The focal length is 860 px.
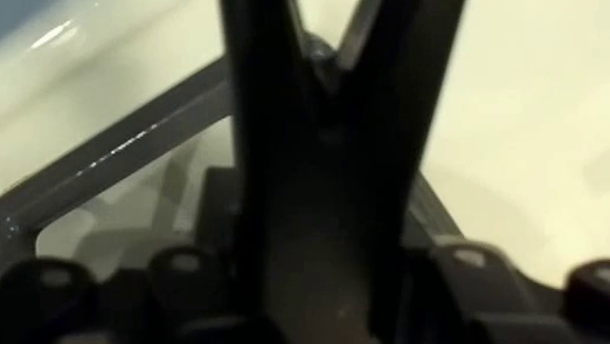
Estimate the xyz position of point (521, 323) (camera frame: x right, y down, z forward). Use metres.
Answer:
(0.026, 0.018, 0.113)

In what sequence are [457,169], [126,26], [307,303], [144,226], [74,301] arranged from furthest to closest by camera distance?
[144,226] → [457,169] → [126,26] → [307,303] → [74,301]

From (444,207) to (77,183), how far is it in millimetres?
131

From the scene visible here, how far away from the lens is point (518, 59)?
290 mm

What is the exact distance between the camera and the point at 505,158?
313 mm

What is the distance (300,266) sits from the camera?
5.47 inches

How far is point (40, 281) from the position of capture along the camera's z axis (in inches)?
4.55

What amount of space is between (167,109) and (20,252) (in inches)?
2.95

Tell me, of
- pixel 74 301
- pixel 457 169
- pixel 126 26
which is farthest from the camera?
pixel 457 169

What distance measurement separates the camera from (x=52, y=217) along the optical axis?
29.2 cm

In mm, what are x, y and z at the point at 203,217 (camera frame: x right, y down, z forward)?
(-17, 8, 146)

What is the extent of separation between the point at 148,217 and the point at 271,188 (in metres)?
0.215

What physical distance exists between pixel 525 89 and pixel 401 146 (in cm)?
18.0

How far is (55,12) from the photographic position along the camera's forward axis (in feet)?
0.829

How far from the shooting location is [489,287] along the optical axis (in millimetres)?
128

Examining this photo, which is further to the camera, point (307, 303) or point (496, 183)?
point (496, 183)

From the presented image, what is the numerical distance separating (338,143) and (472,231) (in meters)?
0.214

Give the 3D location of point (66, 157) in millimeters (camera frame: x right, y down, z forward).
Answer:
(-81, -5, 283)

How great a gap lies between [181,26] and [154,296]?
0.509 feet

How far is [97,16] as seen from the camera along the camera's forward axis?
254 millimetres

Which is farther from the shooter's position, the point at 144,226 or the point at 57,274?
the point at 144,226

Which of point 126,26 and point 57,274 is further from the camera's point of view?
point 126,26

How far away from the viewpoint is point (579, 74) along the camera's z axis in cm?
29.7
